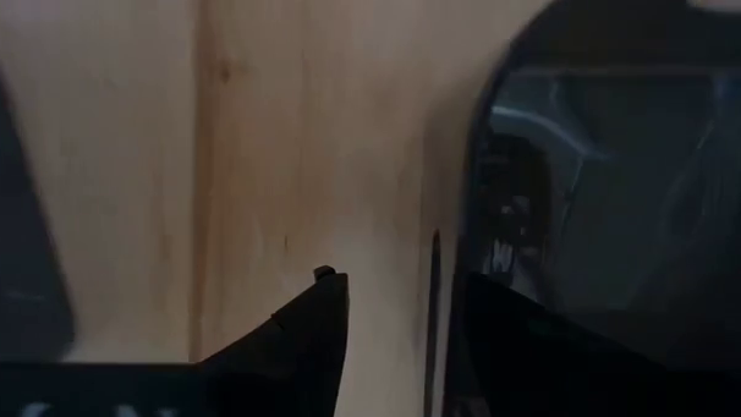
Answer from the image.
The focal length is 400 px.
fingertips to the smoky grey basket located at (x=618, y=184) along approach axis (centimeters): 5
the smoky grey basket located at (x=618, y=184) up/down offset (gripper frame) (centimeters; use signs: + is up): 2
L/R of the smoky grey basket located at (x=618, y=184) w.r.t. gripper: right
